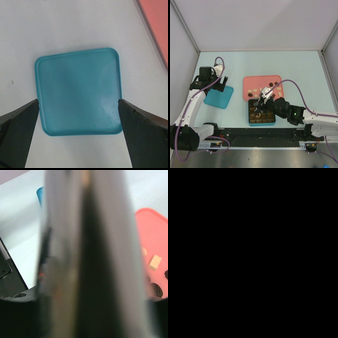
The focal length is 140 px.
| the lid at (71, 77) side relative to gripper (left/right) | Left. |
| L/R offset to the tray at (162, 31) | 0.163 m right. |
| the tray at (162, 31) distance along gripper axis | 0.165 m. |
